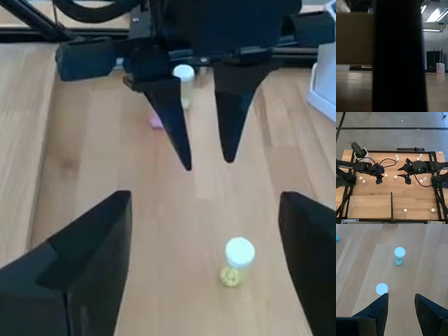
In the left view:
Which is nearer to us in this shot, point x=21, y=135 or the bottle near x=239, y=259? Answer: The bottle near x=239, y=259.
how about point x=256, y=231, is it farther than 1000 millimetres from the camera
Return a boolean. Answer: False
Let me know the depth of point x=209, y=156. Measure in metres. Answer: About 0.516 metres.
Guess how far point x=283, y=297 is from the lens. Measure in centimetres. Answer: About 40.4 centimetres.
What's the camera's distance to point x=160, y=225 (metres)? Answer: About 0.451 metres.
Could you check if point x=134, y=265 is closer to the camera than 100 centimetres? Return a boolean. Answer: True
